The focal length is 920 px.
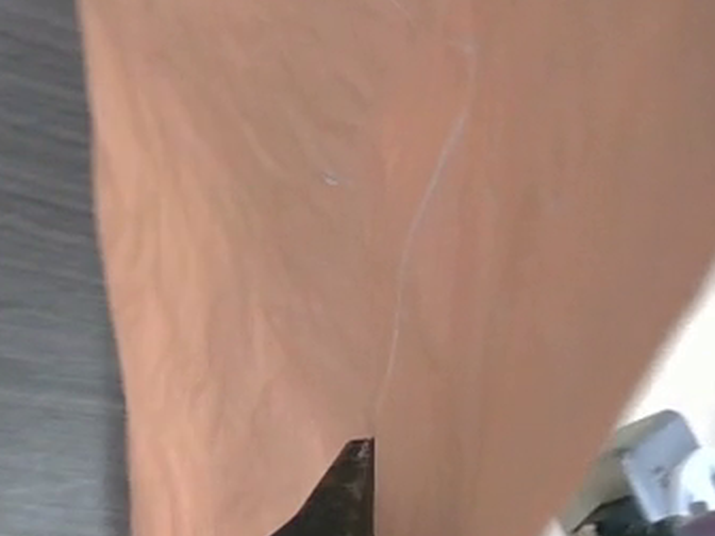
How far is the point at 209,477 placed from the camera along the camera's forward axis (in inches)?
10.66

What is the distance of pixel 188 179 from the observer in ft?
0.881

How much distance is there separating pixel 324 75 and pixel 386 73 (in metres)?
0.018

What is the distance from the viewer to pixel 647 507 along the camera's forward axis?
0.186 metres

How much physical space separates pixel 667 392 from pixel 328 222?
0.524 ft

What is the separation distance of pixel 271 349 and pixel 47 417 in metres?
0.069

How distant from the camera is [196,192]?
269mm

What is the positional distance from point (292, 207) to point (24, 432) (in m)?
0.102

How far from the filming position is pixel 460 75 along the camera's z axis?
0.249 m

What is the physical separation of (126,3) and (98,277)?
7.7 cm

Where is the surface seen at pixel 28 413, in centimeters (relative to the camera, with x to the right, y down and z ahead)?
(-9.5, 4.3, 26.8)

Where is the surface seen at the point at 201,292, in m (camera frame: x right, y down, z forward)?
(-0.045, 0.008, 0.270)

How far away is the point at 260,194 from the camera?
26.7 centimetres

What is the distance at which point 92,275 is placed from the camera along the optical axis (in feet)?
0.894

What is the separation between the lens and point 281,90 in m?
0.264

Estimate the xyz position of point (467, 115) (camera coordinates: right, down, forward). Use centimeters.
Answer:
(2.9, -4.0, 24.6)

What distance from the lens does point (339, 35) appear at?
261 millimetres

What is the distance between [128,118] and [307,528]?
0.187 m
